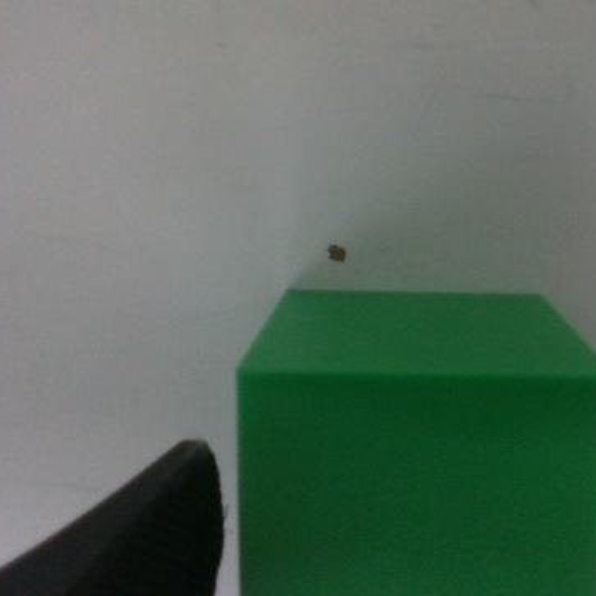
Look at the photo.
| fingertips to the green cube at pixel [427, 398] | 2.4 centimetres. |
